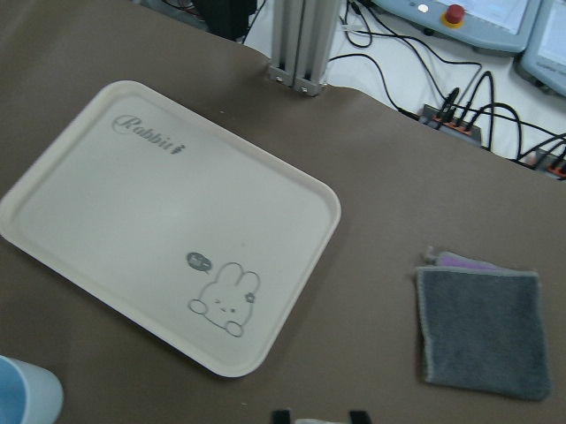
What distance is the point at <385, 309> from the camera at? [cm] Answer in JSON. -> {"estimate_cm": 41.4}
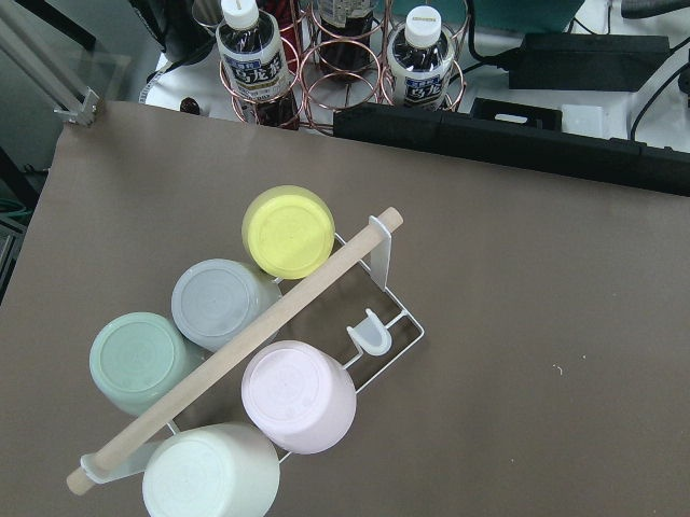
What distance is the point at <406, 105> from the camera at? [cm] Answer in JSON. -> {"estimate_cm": 50.6}
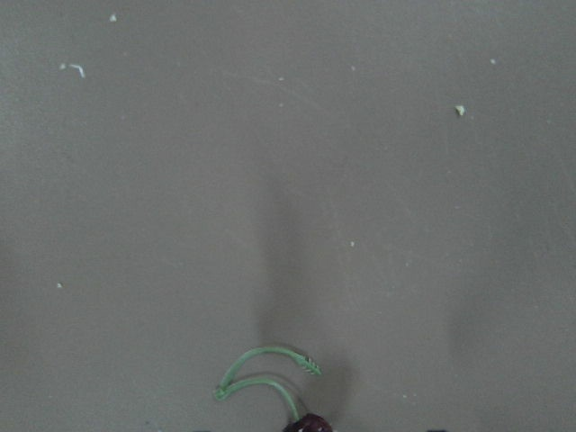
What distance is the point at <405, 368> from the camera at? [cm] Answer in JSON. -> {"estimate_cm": 17.3}
